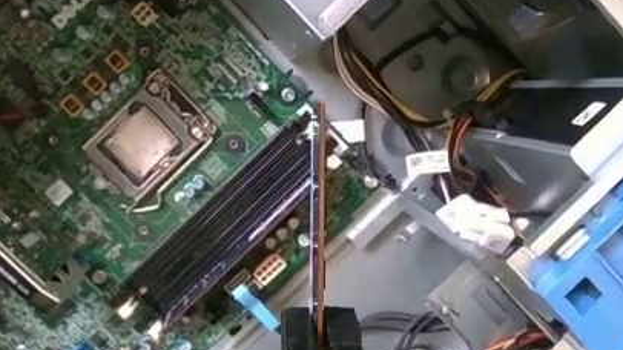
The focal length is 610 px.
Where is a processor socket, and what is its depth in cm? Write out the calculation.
Location: (161, 131)
Edges: (110, 180), (189, 100)
Apparent size = √((189 − 110)² + (180 − 100)²) = 112 px
Real size ≈ 6.6 cm
Depth = focal length × real size / apparent size = 610 × 6.6 / 112 = 35.9 cm
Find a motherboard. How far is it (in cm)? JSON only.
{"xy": [95, 172], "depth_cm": 35.7}
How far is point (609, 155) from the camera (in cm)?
22.3
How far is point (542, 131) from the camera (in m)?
0.256
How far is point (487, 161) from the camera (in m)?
0.334
